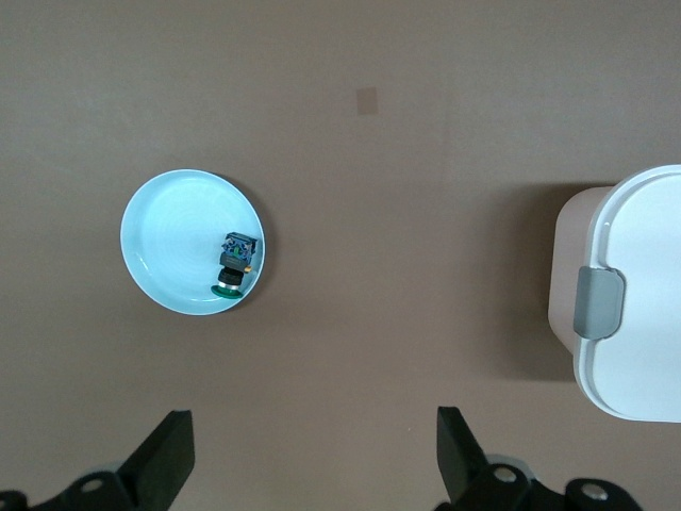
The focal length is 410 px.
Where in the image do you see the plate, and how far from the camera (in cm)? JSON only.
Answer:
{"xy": [170, 246], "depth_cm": 53.2}

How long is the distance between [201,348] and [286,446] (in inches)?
7.23

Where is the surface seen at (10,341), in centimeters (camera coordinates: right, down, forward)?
(-47.1, 11.4, 57.7)

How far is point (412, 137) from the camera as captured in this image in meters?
0.484

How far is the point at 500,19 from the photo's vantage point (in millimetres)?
452

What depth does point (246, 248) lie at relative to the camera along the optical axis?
502 mm

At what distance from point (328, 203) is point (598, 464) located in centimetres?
50.5

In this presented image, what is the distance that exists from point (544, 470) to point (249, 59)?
0.655m

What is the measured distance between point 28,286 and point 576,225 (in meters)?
0.681

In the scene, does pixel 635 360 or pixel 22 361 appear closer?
pixel 635 360

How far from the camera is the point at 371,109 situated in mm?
480

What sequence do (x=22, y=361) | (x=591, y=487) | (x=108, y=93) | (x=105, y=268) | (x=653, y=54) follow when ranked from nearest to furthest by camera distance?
(x=591, y=487)
(x=653, y=54)
(x=108, y=93)
(x=105, y=268)
(x=22, y=361)

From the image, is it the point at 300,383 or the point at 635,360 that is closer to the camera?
the point at 635,360

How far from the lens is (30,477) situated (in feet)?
2.040

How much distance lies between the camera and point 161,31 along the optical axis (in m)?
0.479

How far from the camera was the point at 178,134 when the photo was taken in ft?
1.648

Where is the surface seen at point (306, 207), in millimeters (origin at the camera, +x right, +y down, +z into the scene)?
(-45, -65, 510)

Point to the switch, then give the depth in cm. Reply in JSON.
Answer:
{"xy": [234, 266], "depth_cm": 50.2}

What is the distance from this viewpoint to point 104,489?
4.00 inches
